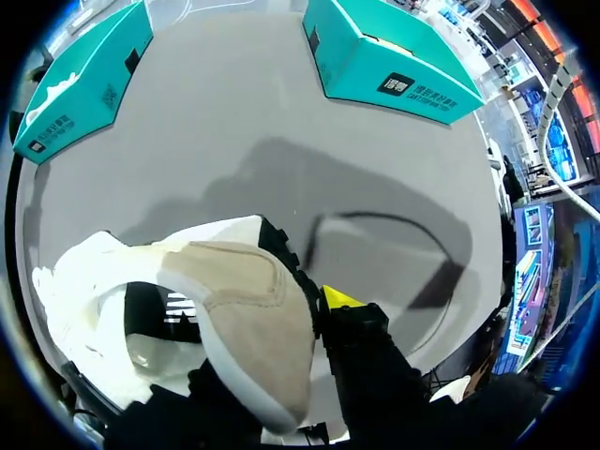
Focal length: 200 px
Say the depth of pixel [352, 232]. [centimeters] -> 28.2cm.
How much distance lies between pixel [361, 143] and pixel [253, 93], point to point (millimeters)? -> 197mm.
